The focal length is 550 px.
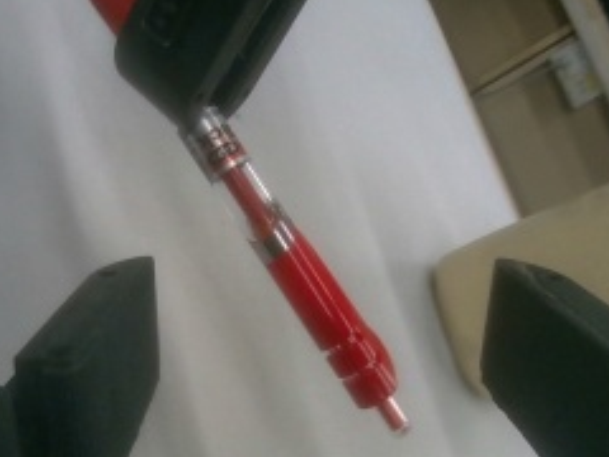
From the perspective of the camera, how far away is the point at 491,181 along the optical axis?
0.48 metres

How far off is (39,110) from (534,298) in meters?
0.14

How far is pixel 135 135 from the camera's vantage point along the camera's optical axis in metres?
0.19

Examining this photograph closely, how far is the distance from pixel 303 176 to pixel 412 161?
0.13 meters

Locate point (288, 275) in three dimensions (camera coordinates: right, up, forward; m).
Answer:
(-0.004, -0.011, 0.131)

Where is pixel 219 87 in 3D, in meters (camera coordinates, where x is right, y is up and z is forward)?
(-0.021, 0.034, 0.136)

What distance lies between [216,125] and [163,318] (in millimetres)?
65

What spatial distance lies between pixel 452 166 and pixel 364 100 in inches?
4.32

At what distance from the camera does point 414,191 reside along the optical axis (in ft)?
1.14

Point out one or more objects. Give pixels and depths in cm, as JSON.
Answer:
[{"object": "pen", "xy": [310, 288], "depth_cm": 13.1}]

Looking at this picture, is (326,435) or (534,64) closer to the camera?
(326,435)

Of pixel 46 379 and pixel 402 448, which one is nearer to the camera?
pixel 46 379

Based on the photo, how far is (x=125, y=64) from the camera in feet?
0.40

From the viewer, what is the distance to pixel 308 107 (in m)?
0.29

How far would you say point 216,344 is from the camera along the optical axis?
0.580ft

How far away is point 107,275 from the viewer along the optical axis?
88 millimetres

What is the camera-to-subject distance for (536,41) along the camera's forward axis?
1512mm

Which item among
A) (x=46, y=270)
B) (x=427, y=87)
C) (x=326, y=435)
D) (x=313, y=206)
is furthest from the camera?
(x=427, y=87)
